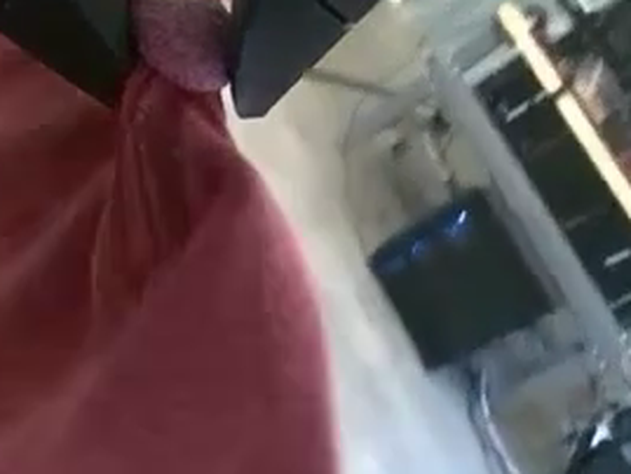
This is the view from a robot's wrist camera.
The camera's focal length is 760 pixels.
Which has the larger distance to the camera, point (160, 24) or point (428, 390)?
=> It would be point (428, 390).
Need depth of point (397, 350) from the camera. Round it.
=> It's about 8ft away.
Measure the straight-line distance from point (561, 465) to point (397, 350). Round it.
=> Just about 3ft.
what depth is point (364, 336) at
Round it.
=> Maybe 8ft.
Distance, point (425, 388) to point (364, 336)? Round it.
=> I get 1ft.
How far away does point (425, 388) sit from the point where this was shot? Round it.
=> Somewhere near 8ft.
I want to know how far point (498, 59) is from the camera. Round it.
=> 9ft, roughly.
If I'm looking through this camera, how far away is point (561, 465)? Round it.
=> Roughly 10ft from the viewpoint.
